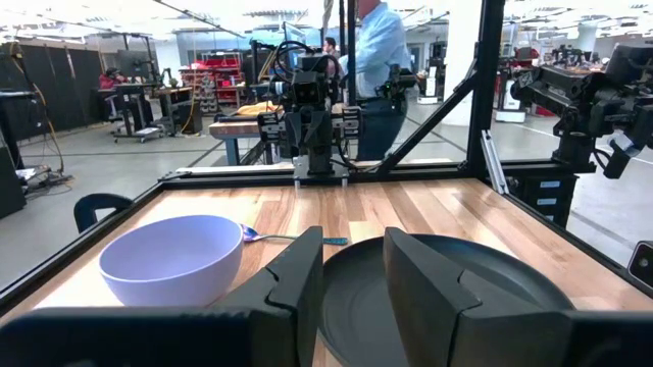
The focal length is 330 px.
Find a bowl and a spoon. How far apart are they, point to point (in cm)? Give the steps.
Bowl: at (170, 261), depth ≈ 41.7 cm
Spoon: at (250, 234), depth ≈ 53.4 cm
Difference across the image ≈ 7.6 cm
Depth difference = 53.4 - 41.7 = 11.7 cm
Straight-line distance = √(difference across the image² + depth difference²) = √(7.6² + 11.7²) = 14.0 cm
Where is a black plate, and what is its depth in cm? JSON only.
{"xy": [359, 332], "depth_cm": 33.1}
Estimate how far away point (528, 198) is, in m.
0.782
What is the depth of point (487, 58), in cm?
68.9
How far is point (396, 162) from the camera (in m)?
0.776
